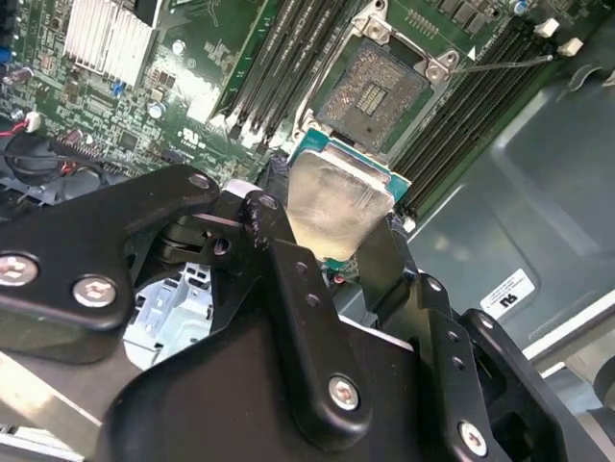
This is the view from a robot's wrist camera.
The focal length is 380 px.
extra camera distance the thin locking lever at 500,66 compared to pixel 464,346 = 14.2 cm
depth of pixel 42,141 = 27.0 cm
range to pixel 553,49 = 22.2 cm
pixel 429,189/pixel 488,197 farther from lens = pixel 429,189
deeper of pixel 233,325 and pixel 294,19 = pixel 294,19
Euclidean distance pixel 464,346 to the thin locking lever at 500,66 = 20.9 cm
